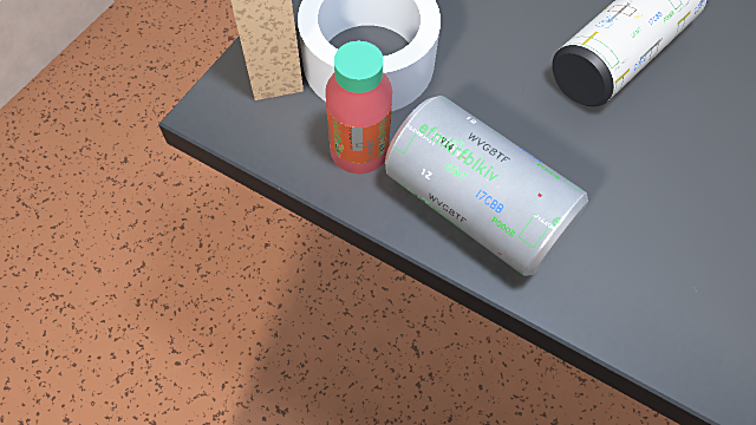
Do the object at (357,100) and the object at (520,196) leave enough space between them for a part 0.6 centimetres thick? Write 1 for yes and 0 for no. 1
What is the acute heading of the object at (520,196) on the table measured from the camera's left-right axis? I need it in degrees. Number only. 40
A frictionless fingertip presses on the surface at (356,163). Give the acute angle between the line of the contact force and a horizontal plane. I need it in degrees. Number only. 1
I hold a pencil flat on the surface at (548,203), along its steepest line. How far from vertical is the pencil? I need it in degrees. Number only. 84
